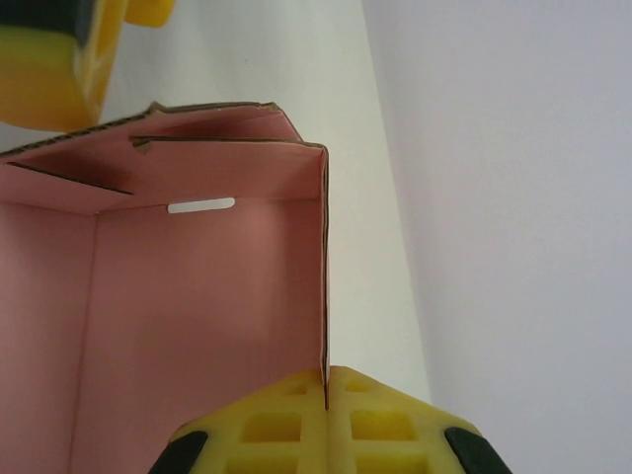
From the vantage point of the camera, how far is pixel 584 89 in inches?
15.56

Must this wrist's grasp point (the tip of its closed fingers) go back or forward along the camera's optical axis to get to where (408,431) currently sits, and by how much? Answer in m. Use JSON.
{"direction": "back", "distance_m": 0.026}

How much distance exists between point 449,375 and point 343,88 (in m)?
0.399

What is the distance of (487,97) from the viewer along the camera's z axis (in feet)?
1.467

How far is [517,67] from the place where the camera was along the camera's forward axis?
42.5 cm

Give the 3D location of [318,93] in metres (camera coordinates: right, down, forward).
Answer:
(0.000, -0.130, 0.348)

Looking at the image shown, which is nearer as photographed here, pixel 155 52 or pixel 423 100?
pixel 155 52

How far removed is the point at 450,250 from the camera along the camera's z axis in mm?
500

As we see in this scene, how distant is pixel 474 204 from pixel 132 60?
40.6cm

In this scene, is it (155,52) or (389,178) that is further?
(389,178)

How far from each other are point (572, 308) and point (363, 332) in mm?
247

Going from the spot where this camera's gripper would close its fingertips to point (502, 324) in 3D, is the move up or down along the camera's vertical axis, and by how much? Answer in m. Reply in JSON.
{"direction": "down", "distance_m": 0.074}

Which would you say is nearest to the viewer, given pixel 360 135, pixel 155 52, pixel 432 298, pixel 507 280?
pixel 155 52

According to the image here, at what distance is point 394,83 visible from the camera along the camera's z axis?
506 mm

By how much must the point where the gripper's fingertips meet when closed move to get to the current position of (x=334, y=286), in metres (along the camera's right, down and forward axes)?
(0.013, 0.009, 0.248)

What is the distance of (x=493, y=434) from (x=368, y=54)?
509 mm

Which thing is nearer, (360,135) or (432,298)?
(360,135)

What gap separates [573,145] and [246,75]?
1.157ft

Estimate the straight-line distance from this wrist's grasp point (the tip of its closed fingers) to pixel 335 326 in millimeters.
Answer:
247

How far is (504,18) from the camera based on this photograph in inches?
16.71

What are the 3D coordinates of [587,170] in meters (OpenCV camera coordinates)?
(0.285, -0.070, 0.404)

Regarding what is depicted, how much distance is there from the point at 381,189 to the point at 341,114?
0.110 metres

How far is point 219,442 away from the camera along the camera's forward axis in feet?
0.200

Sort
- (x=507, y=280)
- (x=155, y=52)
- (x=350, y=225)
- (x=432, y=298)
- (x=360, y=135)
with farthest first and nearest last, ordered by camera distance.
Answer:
(x=432, y=298)
(x=507, y=280)
(x=360, y=135)
(x=350, y=225)
(x=155, y=52)

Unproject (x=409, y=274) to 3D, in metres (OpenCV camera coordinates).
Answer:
(0.119, 0.049, 0.502)

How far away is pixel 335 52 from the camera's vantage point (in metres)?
0.385

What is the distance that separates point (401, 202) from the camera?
531mm
